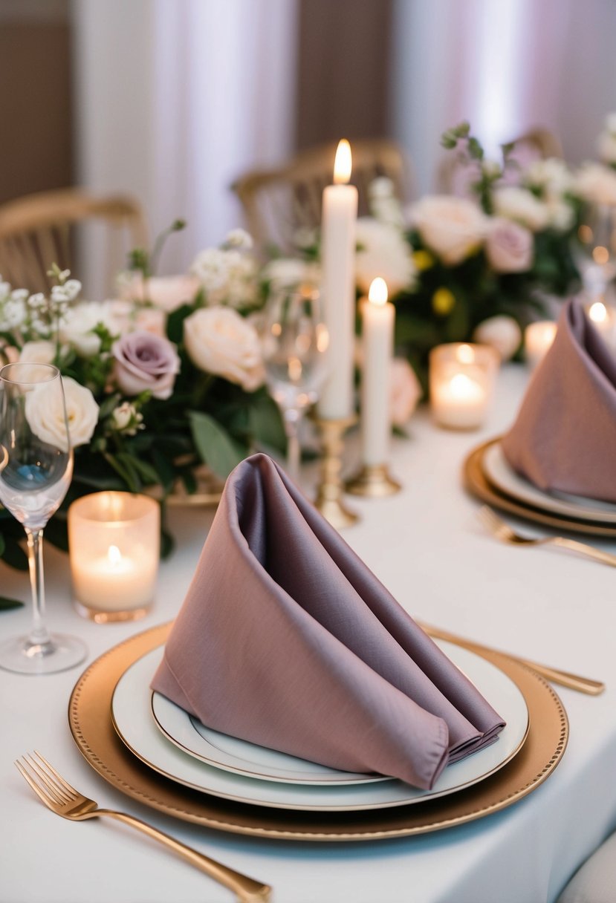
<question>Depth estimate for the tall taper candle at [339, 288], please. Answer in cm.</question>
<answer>153.1</answer>
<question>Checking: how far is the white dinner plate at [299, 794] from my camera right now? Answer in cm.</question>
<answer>102.5</answer>
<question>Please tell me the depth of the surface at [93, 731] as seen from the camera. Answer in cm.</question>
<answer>110.3</answer>
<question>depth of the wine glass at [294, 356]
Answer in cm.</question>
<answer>147.6</answer>
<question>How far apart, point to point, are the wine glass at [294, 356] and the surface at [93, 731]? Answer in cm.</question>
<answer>47.5</answer>
